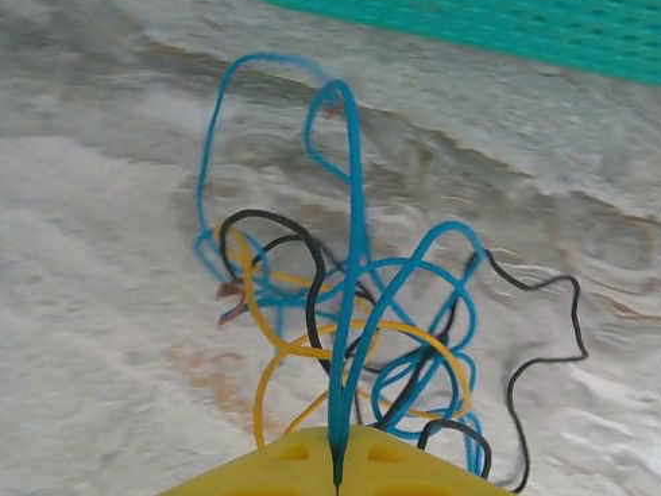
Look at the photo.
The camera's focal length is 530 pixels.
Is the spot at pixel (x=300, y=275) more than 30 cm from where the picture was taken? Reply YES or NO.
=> NO
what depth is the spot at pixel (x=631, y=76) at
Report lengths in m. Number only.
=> 0.222
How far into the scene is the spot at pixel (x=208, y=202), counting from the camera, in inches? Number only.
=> 7.8
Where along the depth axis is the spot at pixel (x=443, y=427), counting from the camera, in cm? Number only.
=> 20.0
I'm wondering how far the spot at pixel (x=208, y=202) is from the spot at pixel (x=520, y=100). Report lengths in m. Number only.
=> 0.137
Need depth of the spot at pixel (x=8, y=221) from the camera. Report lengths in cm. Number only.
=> 18.8
